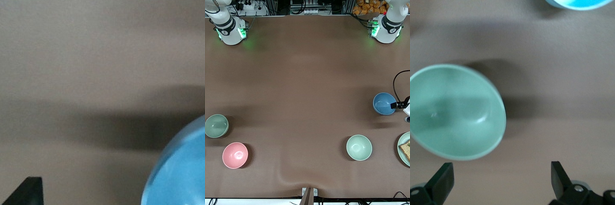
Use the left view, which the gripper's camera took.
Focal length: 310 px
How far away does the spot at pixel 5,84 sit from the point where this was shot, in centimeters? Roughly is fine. 23 cm
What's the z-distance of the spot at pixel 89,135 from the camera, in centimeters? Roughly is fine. 23 cm
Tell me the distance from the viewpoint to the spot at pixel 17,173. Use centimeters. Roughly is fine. 25 cm
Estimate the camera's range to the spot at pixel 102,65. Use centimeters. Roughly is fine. 21 cm
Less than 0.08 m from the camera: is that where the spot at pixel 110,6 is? nope
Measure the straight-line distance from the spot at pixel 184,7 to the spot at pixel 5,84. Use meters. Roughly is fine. 0.13 m
